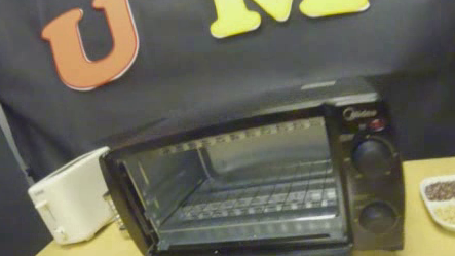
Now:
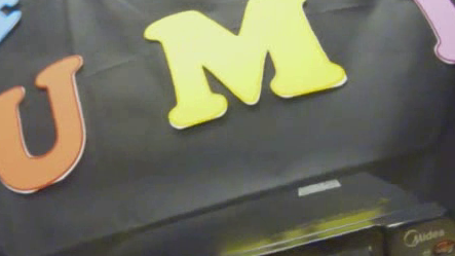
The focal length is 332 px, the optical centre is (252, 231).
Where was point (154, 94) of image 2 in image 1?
[198, 11]
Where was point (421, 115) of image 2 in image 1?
[437, 43]
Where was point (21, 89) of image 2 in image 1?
[79, 11]
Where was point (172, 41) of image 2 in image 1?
out of view
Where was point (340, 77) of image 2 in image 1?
[363, 4]
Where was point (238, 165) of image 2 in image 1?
[269, 69]
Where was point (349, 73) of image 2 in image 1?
[372, 1]
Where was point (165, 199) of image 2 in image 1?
[206, 96]
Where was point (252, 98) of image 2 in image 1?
[282, 16]
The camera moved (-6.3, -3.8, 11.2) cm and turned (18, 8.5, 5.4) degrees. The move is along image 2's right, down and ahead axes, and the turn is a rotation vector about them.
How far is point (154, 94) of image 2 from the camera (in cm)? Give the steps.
Same point in image 1: (198, 11)
Lens distortion: too large to triangulate
Depth by eye ~ 56.2 cm
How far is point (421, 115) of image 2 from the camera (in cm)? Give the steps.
Same point in image 1: (437, 43)
Lens distortion: too large to triangulate
Depth by eye ~ 52.7 cm
